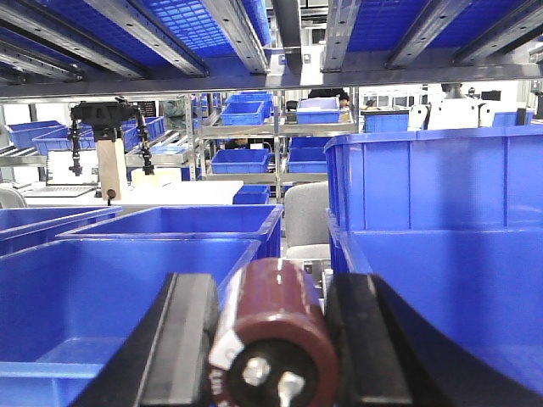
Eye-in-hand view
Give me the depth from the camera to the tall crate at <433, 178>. 58.1 centimeters
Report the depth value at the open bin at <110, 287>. 63.9 centimeters
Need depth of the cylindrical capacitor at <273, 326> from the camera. 8.9 centimeters
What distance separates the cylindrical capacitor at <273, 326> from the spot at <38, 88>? 113.3 centimeters
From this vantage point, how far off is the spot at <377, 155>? 58.9 centimeters
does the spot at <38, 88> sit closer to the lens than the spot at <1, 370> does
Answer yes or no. No
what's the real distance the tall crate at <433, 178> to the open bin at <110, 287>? 50.0 centimeters
